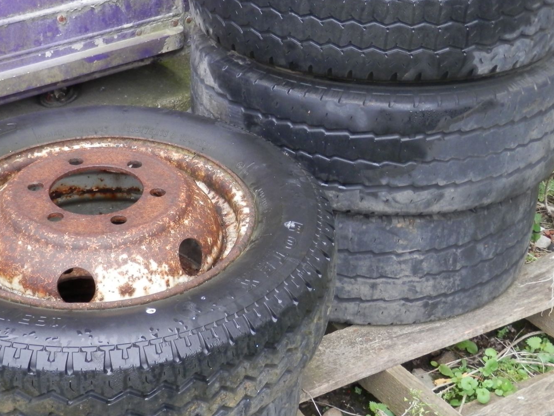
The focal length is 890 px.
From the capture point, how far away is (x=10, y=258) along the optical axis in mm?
1877

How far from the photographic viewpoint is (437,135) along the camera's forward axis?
2.34m

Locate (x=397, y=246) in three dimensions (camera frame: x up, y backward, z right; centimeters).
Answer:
(-11, -255, 34)

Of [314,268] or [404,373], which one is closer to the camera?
[314,268]

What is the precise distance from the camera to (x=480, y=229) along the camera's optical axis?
8.54ft

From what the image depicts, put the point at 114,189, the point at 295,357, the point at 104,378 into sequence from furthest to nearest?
the point at 114,189 → the point at 295,357 → the point at 104,378

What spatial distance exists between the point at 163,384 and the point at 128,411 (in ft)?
0.26

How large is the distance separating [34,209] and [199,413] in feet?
1.93

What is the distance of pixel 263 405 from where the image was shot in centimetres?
184

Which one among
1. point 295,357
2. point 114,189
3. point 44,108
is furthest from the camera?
point 44,108

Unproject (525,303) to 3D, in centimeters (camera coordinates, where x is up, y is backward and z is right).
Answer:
(-30, -285, 78)

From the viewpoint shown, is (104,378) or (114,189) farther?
(114,189)

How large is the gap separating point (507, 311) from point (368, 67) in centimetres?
99

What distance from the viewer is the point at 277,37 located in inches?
90.9

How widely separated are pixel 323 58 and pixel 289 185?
1.35 ft

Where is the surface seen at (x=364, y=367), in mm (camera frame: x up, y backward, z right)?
(-449, -2541, 245)

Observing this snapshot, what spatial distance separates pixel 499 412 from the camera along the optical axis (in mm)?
2420

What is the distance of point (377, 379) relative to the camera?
102 inches

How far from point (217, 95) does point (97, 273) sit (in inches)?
34.0

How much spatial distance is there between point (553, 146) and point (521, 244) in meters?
0.37

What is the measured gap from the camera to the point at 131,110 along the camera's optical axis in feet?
7.67

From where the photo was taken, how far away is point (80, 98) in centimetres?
370

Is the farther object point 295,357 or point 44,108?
point 44,108
